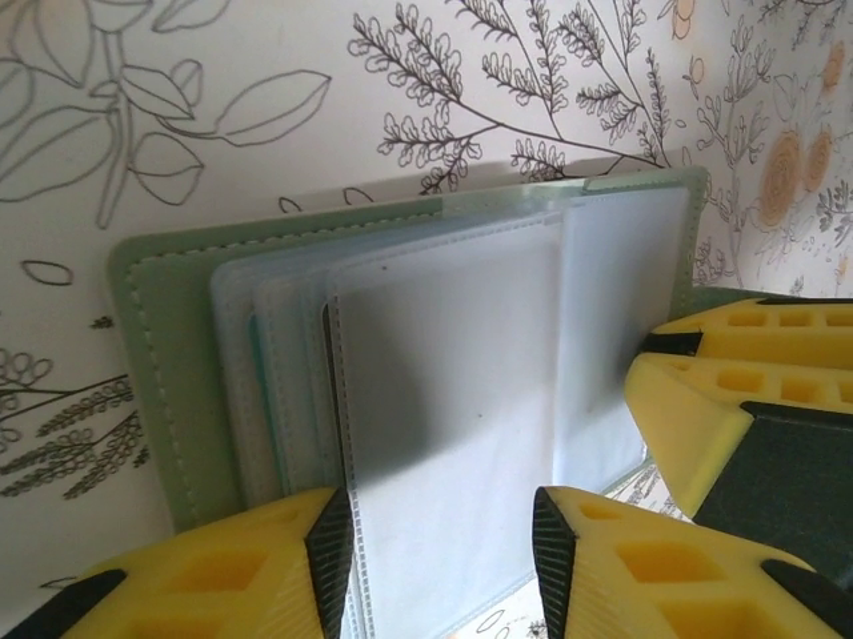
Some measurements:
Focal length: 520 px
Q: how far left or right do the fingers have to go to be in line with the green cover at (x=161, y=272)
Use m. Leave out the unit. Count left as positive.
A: 0.041
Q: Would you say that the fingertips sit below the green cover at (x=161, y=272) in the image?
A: yes
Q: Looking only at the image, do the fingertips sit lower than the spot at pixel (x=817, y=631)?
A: no
